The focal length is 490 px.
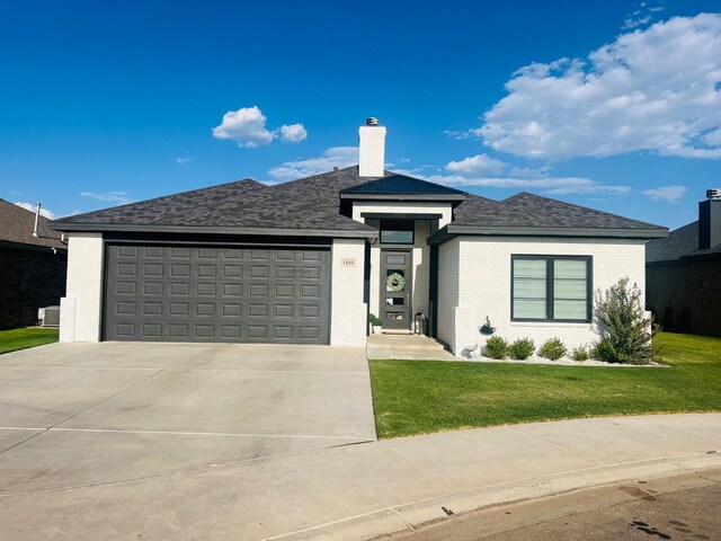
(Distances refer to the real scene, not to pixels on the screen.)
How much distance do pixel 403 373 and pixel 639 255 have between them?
7483 millimetres

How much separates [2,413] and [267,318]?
750 cm

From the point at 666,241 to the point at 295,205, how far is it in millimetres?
21053

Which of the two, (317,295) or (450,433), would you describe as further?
(317,295)

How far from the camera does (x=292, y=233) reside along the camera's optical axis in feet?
45.4

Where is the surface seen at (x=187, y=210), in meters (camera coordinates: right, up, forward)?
(-5.34, 1.86, 15.24)

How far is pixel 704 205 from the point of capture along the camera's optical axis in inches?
839

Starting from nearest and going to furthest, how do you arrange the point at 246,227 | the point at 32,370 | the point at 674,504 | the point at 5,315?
the point at 674,504 → the point at 32,370 → the point at 246,227 → the point at 5,315

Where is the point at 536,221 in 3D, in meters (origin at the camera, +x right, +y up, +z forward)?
(4.74, 1.32, 13.25)

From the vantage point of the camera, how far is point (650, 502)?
4785 mm

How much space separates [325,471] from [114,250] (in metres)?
11.6

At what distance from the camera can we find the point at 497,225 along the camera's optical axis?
42.1ft

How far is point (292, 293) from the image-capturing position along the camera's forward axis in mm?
14125

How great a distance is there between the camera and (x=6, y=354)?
11617 millimetres

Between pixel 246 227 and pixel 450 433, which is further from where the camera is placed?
pixel 246 227

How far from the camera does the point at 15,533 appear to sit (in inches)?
148

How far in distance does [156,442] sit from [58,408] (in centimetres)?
242

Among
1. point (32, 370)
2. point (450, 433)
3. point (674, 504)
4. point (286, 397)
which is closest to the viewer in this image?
point (674, 504)

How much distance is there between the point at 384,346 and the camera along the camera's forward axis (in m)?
14.1

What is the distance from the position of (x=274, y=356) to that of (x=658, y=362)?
32.4ft

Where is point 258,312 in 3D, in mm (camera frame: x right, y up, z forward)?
(-2910, -1206, 14078)

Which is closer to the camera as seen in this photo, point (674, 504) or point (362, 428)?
point (674, 504)

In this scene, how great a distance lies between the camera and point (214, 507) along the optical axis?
423cm
